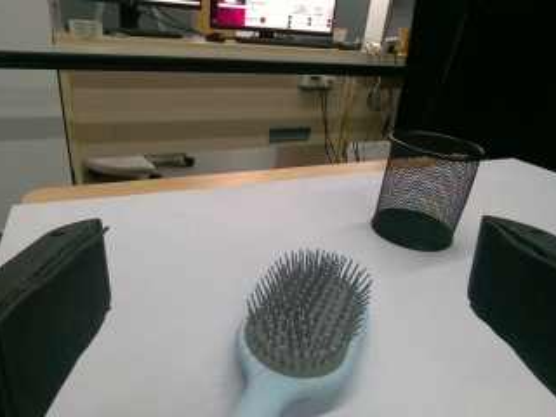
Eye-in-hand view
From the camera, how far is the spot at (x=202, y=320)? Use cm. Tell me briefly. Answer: The depth is 25.7 cm.
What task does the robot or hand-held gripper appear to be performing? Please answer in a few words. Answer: Reaching to grasp a hairbrush
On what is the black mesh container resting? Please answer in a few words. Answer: On a white tabletop
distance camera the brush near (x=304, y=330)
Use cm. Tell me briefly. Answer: Maybe 22.6 cm.
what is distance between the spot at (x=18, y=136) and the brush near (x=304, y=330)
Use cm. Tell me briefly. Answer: It comes to 132.4 cm.
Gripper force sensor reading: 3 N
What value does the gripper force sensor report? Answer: The gripper force sensor reports 3 N.
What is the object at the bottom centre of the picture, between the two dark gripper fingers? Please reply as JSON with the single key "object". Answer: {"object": "hairbrush"}
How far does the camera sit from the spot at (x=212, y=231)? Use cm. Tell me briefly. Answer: I'd say 36.9 cm.
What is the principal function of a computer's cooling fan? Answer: A cooling fan moves air through the computer to carry heat away from its components.
